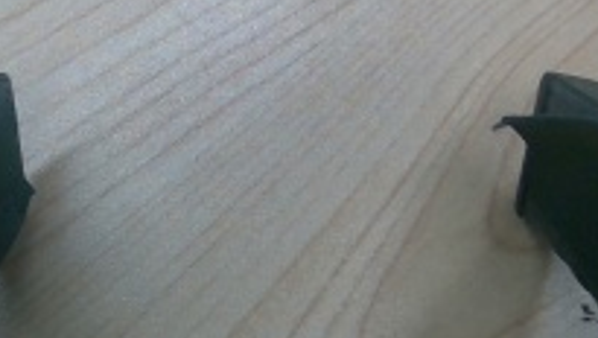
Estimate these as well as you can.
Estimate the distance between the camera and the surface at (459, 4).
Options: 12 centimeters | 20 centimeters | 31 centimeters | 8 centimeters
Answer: 12 centimeters
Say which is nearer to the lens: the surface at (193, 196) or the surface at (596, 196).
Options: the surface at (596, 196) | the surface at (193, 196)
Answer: the surface at (596, 196)
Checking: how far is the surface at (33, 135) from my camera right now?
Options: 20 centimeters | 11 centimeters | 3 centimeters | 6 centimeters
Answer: 11 centimeters
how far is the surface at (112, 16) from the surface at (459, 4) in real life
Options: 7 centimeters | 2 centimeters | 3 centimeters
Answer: 7 centimeters
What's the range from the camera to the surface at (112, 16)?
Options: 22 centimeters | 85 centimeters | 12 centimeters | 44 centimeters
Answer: 12 centimeters
